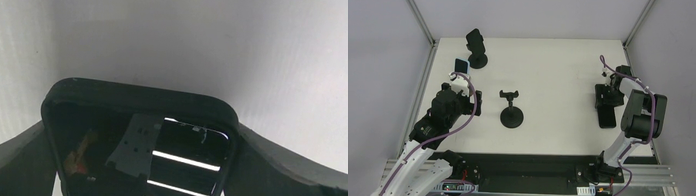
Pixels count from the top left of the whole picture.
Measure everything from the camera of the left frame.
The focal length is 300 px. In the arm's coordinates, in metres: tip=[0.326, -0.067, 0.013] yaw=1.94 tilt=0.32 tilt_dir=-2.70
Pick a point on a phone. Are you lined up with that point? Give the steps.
Phone: at (141, 182)
Where the gripper would land: (139, 121)
Error right in the picture ≈ 0.002 m
Error up in the picture ≈ -0.017 m
Picture right, in the arm's axes = (cos(yaw), sin(yaw)) = (cos(1.94), sin(1.94)) = (-0.361, 0.933)
Picture up, in the arm's axes = (-sin(yaw), cos(yaw)) = (-0.933, -0.361)
Move = error right × picture right + error up × picture up = 0.002 × (-0.361, 0.933) + (-0.017) × (-0.933, -0.361) = (0.015, 0.008) m
Target = tip + move = (0.326, -0.067) + (0.015, 0.008) = (0.341, -0.059) m
Distance to move = √(0.015² + 0.008²) = 0.017 m
Lined up (within 0.02 m)? 0.017 < 0.02, so yes
